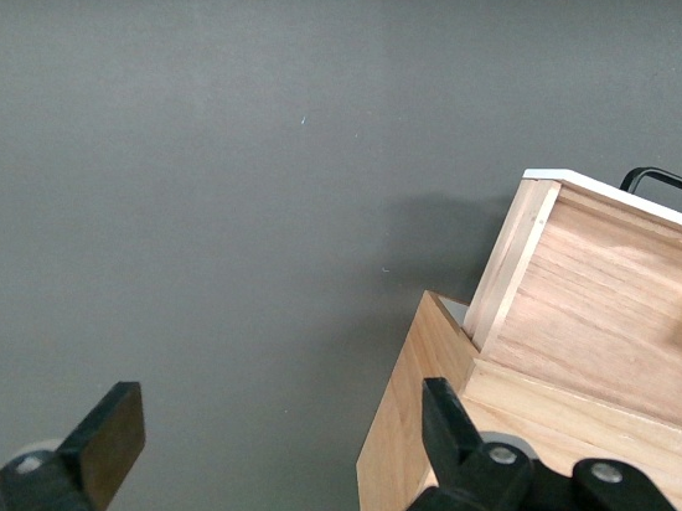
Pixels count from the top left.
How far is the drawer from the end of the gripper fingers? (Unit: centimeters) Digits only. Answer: 42.0
